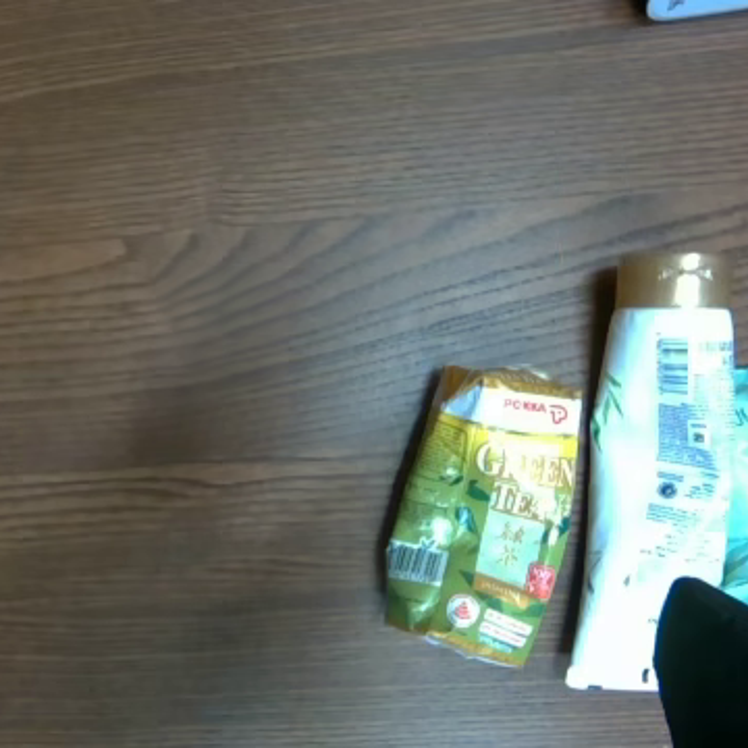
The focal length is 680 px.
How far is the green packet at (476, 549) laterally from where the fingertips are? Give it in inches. right 3.4 in
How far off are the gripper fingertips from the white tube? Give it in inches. ~10.8 in
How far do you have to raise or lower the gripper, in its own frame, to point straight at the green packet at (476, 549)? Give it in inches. down 5.5 in
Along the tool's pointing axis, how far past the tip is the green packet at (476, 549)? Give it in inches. ~7.0 in
